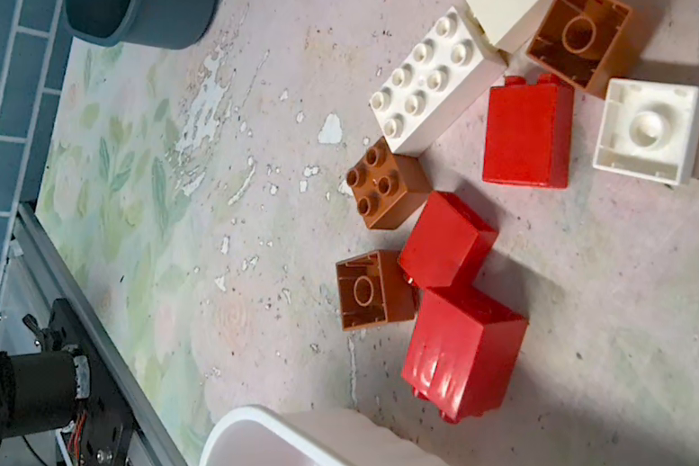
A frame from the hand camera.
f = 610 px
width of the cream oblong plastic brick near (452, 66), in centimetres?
About 3.6cm
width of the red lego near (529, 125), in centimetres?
About 3.4cm
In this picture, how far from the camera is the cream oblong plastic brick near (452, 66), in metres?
About 0.274m
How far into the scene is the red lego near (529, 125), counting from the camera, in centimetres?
About 24.6cm
